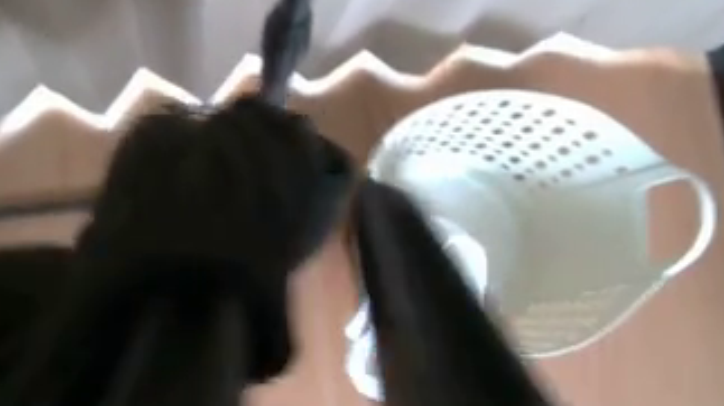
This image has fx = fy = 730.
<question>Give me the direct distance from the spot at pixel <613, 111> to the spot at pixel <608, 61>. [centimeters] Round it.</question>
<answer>10 cm</answer>
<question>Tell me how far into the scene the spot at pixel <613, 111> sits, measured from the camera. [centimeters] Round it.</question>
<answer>149 cm</answer>
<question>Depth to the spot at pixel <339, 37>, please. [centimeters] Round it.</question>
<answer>121 cm</answer>
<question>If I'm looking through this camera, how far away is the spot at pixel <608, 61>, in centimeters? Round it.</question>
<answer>152 cm</answer>
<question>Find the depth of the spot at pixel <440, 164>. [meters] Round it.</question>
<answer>1.35 m</answer>
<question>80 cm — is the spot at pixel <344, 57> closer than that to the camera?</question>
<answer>No</answer>
